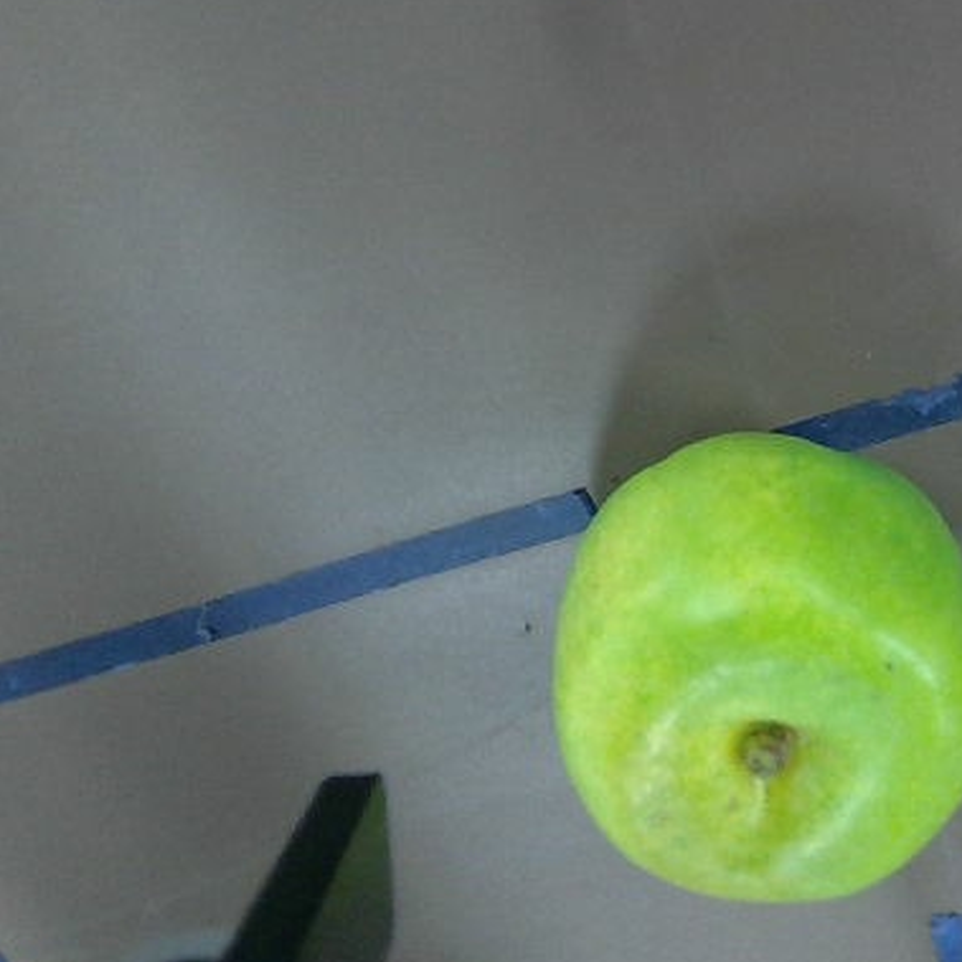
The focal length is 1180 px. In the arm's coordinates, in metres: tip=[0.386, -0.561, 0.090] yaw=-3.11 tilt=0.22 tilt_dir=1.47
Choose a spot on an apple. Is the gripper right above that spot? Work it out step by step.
Apple: pixel (775, 673)
Going straight down, the gripper lands at: (732, 683)
Error right in the image: about 0.007 m
Error up in the image: about 0.002 m
Image right, in the arm's axes = (cos(yaw), sin(yaw)) = (cos(-3.11), sin(-3.11)) = (-1.000, -0.032)
Image up, in the arm's axes = (-sin(yaw), cos(yaw)) = (0.032, -1.000)
Move = error right * image right + error up * image up = 0.007 * (-1.000, -0.032) + 0.002 * (0.032, -1.000) = (-0.007, -0.002) m
New position = tip + move = (0.386, -0.561) + (-0.007, -0.002) = (0.379, -0.563) m
Distance to move = sqrt((-0.007)^2 + (-0.002)^2) = 0.007 m
Lined up (within 0.02 m)? 0.007 < 0.02, so yes
